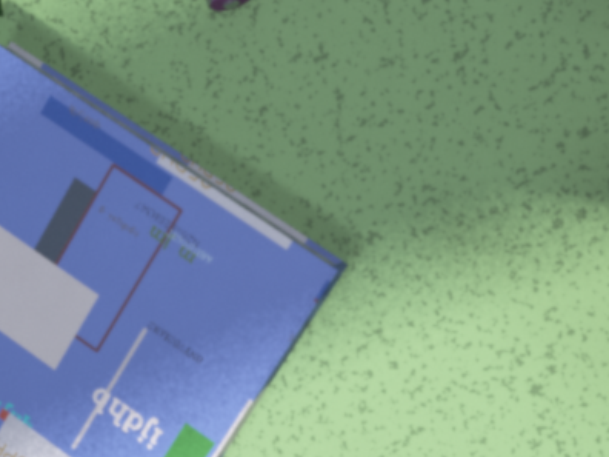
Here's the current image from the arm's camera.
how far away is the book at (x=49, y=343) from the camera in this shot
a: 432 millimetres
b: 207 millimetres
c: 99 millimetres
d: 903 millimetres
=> b
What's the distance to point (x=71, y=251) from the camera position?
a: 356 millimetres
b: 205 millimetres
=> b
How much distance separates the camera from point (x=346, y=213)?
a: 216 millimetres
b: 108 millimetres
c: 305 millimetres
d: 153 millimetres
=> a
